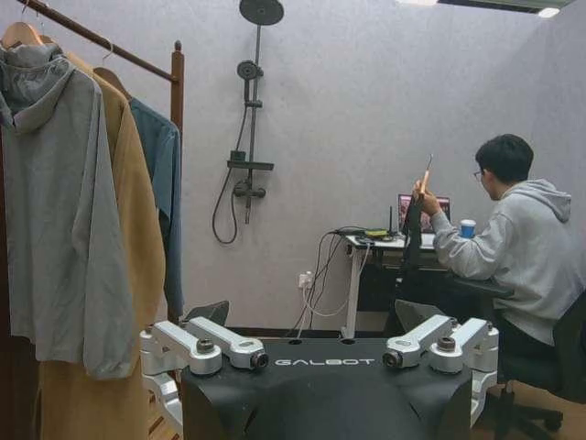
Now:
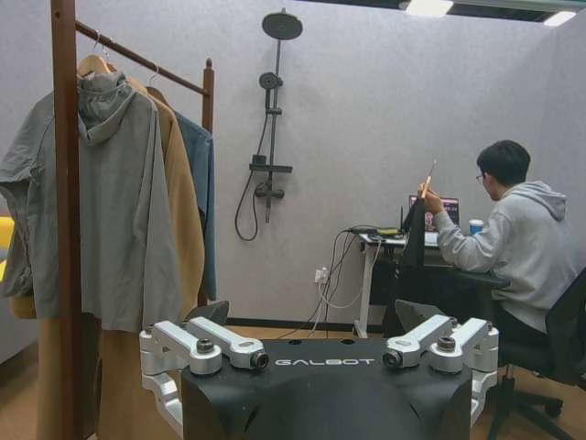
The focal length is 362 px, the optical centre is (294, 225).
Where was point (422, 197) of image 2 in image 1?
[418, 196]
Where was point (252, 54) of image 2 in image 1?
[229, 42]
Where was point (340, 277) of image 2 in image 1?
[325, 282]
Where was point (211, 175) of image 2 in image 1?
[177, 172]
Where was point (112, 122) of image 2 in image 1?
[43, 106]
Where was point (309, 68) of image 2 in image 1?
[291, 57]
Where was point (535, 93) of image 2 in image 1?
[527, 87]
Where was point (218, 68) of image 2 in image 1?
[191, 55]
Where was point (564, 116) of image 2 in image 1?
[558, 111]
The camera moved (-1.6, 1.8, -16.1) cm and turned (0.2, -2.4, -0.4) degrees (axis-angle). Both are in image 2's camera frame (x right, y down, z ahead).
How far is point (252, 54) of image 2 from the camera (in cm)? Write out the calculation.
Match in image 1: (229, 42)
Lens distortion: small
With the camera's turn undone = (229, 42) rotated by (-0.2, 2.4, 0.4) degrees = (246, 44)
Disparity in y = 44 - 54 = -10 px
Pixels from centre = 44 - 225 = -181 px
Depth = (focal length * move down - pixels from centre * move ahead) / disparity = (362 * 1.8 - (-181) * (-16.1)) / (-10) = (651.6 - 2914.1) / (-10) = -2262.5 / (-10) = 226.2 cm
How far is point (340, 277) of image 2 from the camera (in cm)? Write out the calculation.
Match in image 1: (325, 282)
Lens distortion: small
With the camera's turn undone = (325, 282) rotated by (-0.2, 2.4, 0.4) degrees = (340, 284)
Disparity in y = 284 - 277 = 7 px, too small to triangulate
Depth by eye: about 247.0 cm
